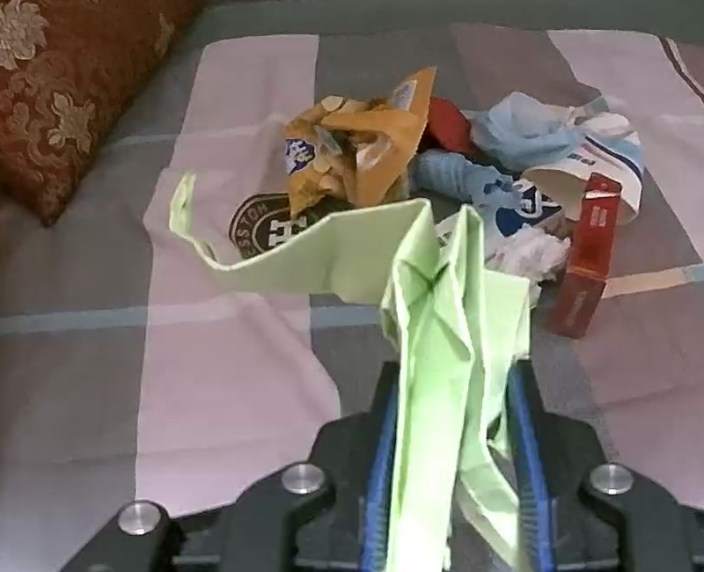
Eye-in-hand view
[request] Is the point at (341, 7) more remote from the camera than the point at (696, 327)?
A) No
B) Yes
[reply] B)
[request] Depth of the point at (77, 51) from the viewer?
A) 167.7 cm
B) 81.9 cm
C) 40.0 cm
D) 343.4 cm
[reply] C)
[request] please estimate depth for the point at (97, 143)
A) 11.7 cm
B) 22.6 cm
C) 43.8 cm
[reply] C)
